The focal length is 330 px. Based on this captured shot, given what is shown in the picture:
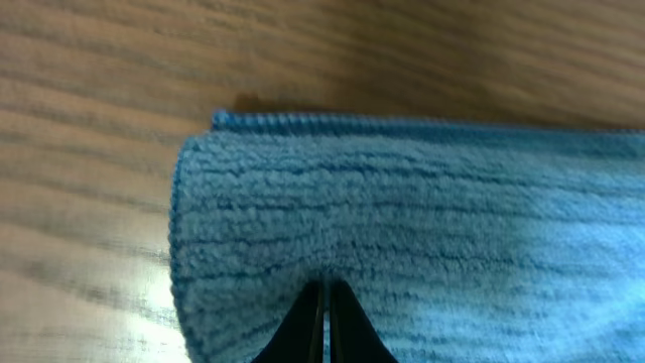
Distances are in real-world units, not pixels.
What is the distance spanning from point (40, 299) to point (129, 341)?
0.095 ft

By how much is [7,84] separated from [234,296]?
90mm

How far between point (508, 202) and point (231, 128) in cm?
9.3

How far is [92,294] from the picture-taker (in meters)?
0.101

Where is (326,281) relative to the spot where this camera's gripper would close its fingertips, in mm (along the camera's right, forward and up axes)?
(1, 7, 3)

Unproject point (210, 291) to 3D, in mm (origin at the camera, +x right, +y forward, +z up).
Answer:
(-34, 97, -33)

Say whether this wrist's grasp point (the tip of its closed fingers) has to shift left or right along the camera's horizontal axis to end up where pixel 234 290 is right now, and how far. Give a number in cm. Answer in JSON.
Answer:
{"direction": "left", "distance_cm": 2.6}

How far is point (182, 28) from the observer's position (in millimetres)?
99

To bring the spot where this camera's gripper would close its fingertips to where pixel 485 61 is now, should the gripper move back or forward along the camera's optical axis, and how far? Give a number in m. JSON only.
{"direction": "forward", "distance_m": 0.017}

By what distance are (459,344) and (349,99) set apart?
0.092 metres

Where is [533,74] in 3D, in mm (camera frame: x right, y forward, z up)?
(74, 115, 39)

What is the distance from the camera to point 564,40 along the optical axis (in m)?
0.116

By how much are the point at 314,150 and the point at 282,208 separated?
0.020m

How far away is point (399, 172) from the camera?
10.2 cm

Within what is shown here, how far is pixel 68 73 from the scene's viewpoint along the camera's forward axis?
0.314 feet

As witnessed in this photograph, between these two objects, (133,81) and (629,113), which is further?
(629,113)

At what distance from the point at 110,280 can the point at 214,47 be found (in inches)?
3.13

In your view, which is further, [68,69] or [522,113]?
[522,113]

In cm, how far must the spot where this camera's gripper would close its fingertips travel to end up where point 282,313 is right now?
1.5

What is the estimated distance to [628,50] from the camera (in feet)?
0.392

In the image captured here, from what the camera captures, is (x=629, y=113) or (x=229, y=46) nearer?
(x=229, y=46)

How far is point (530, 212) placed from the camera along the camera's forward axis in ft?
0.359

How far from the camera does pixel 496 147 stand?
0.110 meters

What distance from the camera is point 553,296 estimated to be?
11.3 cm

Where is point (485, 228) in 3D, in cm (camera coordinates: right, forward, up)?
(5.3, 10.8, -1.5)
